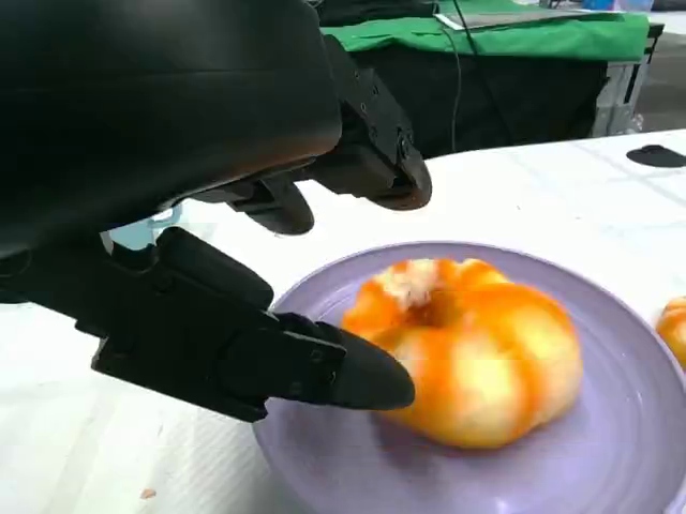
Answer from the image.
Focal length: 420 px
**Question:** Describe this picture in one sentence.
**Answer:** A black robotic gripper reaches over a purple plate holding a rounded orange and cream item that looks like bread or a squash, on a white table.

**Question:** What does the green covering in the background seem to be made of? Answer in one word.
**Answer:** Fabric

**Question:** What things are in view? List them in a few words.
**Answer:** Gripper, plate, orange and cream food-like items, white table, green cloth, cables

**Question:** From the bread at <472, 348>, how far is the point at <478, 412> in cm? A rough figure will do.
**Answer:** 2 centimeters

